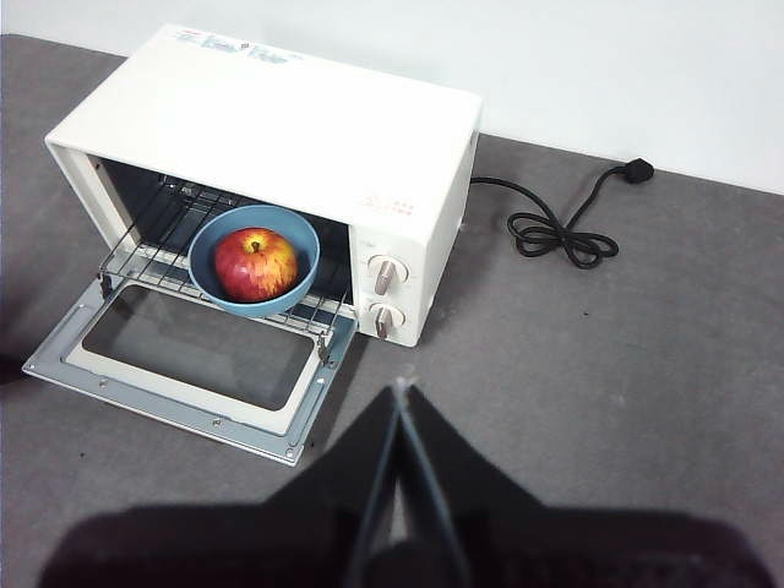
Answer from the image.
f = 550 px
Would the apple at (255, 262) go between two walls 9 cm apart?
Yes

